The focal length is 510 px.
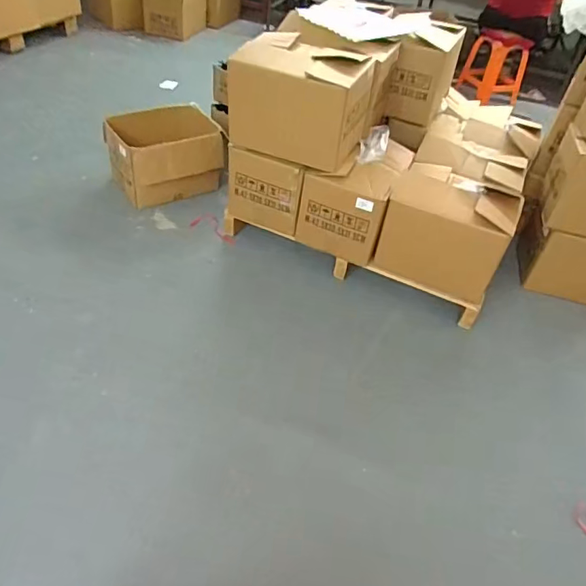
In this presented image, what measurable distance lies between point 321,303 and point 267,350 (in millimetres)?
299

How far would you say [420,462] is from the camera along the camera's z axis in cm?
203.6

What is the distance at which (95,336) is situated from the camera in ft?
6.041

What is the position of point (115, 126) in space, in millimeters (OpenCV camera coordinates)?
(-717, -675, 2045)

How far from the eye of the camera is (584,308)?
7.159ft

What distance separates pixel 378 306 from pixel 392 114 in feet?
2.826

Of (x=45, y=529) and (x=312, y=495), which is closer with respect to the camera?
(x=45, y=529)

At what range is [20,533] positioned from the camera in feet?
5.181

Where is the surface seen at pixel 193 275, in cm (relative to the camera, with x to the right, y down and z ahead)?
(-40.8, -7.1, 206.9)

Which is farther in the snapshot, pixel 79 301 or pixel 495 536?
pixel 79 301

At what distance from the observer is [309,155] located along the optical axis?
71.12 inches

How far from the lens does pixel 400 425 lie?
207.5 centimetres

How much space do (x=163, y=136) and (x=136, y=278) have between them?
62.4 centimetres

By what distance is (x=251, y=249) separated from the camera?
2106 millimetres

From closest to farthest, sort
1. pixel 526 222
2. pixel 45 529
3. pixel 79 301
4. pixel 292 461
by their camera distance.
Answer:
1. pixel 45 529
2. pixel 79 301
3. pixel 292 461
4. pixel 526 222

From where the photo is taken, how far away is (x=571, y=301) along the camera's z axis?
7.211 feet

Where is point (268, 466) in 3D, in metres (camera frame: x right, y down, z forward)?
(-0.098, 0.703, 2.054)

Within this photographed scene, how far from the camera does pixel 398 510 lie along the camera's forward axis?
196.1cm

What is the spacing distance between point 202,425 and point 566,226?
165.1 cm

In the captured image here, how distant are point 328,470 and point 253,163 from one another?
4.134ft

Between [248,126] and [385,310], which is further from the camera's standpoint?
[385,310]

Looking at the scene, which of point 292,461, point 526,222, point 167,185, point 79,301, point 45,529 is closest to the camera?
point 45,529

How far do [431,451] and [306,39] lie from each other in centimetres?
169.1
